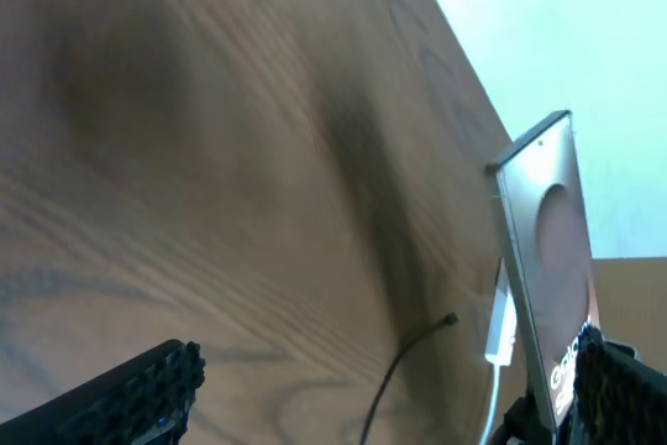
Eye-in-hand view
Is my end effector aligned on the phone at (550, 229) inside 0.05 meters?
no
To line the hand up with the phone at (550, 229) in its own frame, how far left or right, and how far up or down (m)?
Right: 0.083 meters; down: 0.021 meters.
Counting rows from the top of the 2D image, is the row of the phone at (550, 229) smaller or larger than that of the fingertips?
Smaller.
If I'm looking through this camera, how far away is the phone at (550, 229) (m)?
Roughly 0.206 meters.
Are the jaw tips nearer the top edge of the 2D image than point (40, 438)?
Yes.
